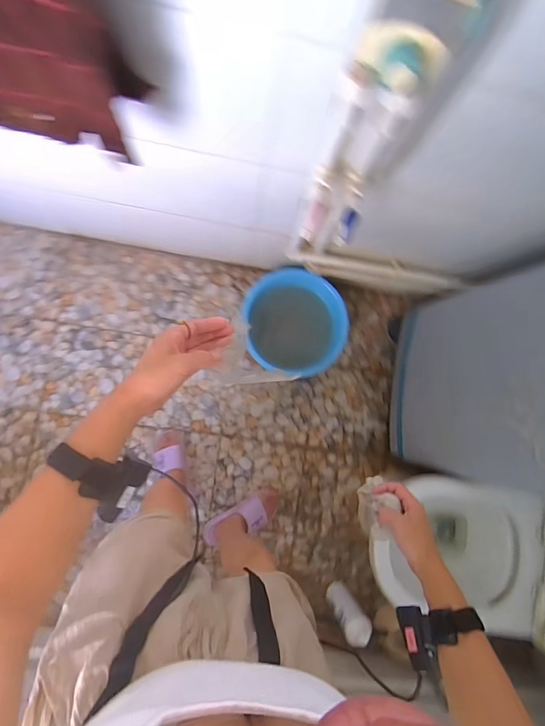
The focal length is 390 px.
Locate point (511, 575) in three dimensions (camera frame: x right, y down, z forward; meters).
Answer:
(0.685, 0.611, 1.123)

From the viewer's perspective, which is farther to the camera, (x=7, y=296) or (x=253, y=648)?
(x=7, y=296)

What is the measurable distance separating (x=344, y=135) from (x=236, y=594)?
778 millimetres

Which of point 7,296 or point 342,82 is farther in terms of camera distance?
point 7,296

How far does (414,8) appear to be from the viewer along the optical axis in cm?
46.9

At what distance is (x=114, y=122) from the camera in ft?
1.894

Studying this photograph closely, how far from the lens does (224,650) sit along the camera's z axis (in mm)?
468

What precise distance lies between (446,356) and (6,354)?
144.9cm

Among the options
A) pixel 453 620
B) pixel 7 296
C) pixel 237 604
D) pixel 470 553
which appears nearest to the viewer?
pixel 453 620

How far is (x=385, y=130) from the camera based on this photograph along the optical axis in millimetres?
641

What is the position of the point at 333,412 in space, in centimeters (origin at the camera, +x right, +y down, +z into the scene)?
(23.3, 19.1, 149.3)

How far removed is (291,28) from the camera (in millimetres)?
568

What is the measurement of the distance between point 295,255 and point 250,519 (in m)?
0.896

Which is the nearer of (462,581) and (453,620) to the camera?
(453,620)

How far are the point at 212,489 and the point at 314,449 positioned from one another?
39.7 centimetres

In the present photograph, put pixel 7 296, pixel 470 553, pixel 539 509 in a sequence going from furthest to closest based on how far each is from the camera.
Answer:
pixel 7 296, pixel 470 553, pixel 539 509

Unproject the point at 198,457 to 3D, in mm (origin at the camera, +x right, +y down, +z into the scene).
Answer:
(-262, 336, 1390)

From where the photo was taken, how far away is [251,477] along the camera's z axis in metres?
1.408

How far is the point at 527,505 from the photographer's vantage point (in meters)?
1.059

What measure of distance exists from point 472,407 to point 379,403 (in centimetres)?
47.6

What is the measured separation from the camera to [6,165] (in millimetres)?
1305

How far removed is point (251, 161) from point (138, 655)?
0.873 metres

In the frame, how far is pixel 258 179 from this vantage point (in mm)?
899
